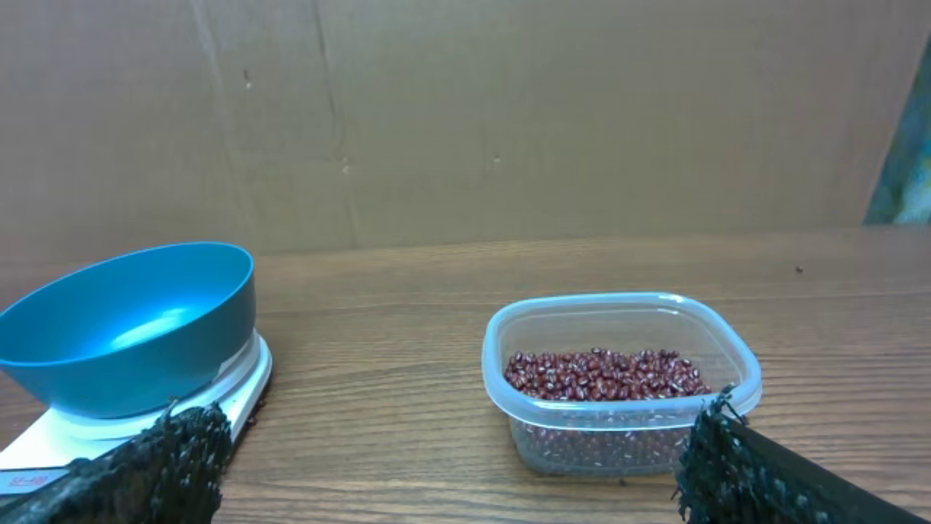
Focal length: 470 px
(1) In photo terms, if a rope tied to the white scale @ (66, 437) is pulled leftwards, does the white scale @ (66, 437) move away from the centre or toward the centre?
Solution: away from the centre
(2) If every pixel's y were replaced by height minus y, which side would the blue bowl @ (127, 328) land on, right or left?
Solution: left
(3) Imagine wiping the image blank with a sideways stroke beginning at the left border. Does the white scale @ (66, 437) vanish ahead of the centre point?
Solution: yes
